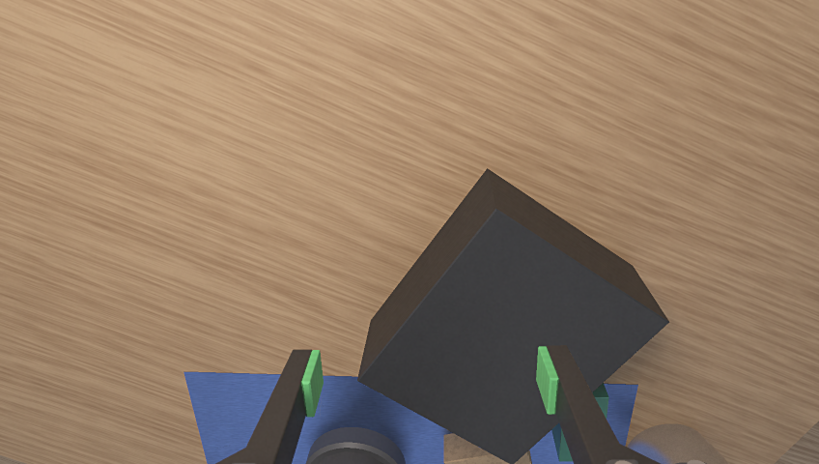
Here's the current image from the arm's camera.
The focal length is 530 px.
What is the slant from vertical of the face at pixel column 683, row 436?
14°.
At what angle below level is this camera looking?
64°.
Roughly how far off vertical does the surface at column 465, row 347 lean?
90°.
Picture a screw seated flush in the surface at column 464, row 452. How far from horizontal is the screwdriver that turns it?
0°.
